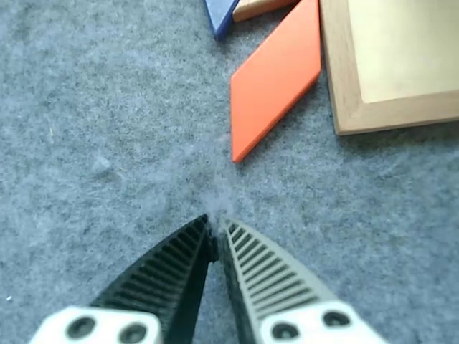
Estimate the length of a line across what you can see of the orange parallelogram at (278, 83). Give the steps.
True span ~ 2.5 cm
Endpoints: (249, 56), (296, 100)
Apparent span = sqrt((296 - 249)**2 + (100 - 56)**2) = 64 px
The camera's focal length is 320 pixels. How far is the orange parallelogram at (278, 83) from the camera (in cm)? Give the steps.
Distance = focal length * true span / apparent span = 320 * 2.5 / 64 = 12.5 cm
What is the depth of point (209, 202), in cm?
13.6
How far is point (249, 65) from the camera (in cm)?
12.8
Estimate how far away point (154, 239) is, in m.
0.139
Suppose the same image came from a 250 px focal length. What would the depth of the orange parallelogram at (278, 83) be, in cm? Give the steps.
Distance = focal length * true span / apparent span = 250 * 2.5 / 64 = 9.8 cm
